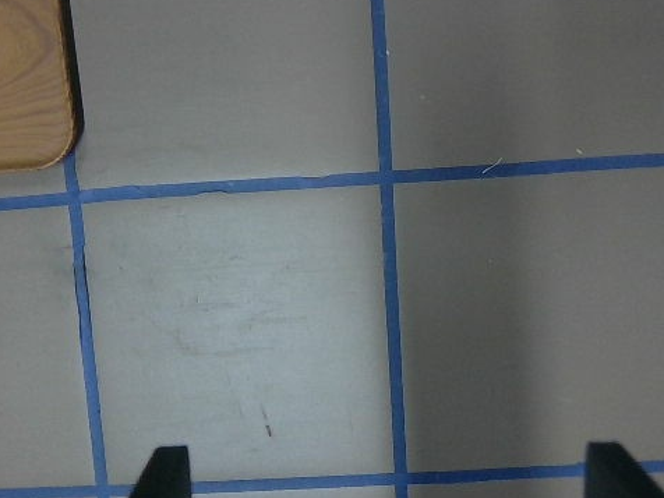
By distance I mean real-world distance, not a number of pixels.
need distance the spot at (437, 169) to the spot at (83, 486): 0.380m
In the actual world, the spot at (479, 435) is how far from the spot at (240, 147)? 0.291m
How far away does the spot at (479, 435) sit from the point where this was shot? 0.512m
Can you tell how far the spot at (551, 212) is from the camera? 0.485m
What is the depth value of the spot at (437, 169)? 0.484m
